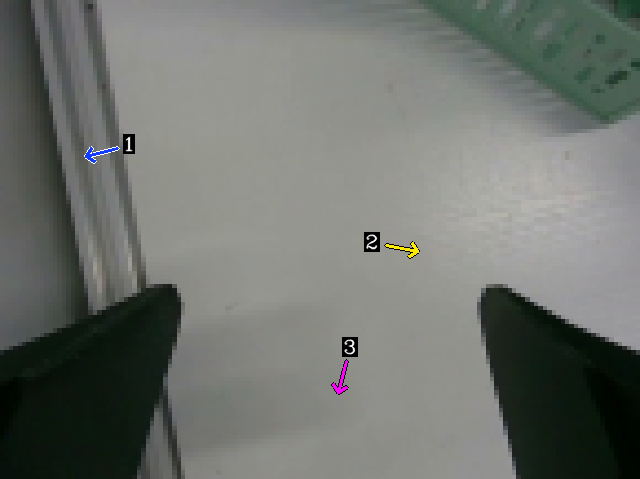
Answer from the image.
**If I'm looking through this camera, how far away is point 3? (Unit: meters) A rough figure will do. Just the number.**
0.32

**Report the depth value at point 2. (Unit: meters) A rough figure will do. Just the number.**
0.32

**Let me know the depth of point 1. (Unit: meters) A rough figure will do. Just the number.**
0.34

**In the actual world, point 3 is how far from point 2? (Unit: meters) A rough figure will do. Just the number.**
0.10

